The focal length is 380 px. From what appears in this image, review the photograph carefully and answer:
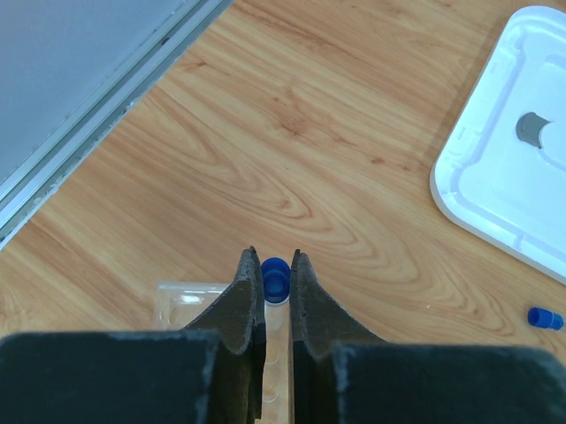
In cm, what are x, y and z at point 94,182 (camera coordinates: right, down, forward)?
(-13.3, -2.1, 26.8)

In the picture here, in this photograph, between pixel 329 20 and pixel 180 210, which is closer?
pixel 180 210

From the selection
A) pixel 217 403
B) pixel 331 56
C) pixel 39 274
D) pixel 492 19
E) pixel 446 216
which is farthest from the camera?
pixel 492 19

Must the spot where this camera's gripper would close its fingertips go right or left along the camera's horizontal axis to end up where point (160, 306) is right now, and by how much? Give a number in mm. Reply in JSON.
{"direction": "left", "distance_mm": 77}

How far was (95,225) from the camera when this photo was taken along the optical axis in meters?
0.26

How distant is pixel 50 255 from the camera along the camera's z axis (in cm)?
25.0

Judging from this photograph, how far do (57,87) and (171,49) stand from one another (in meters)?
0.10

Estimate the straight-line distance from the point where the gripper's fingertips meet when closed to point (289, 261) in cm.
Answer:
11.0

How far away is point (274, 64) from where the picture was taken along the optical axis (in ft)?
1.01

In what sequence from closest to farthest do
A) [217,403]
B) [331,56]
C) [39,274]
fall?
[217,403] → [39,274] → [331,56]

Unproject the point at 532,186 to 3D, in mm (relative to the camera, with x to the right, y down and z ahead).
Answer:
(184, -19, 280)

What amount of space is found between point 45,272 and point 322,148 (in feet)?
0.68

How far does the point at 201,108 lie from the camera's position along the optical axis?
292 millimetres

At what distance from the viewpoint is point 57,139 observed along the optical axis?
0.33m

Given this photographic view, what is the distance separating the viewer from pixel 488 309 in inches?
10.01

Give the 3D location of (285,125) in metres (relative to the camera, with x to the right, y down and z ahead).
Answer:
(0.002, -0.065, 0.291)

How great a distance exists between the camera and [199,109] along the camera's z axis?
291 millimetres

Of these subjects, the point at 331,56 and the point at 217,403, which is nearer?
the point at 217,403

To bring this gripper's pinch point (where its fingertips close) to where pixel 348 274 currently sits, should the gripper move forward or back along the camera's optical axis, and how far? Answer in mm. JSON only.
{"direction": "forward", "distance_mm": 108}

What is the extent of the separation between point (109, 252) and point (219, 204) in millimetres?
80

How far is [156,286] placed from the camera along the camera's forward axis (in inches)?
9.75

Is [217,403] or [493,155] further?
[493,155]

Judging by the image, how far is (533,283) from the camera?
26.2cm

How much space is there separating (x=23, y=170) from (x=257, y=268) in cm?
29.1

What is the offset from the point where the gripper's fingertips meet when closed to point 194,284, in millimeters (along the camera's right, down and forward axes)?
(-57, 29, 100)

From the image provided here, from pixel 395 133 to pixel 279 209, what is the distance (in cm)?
11.0

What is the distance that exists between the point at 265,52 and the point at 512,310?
0.871ft
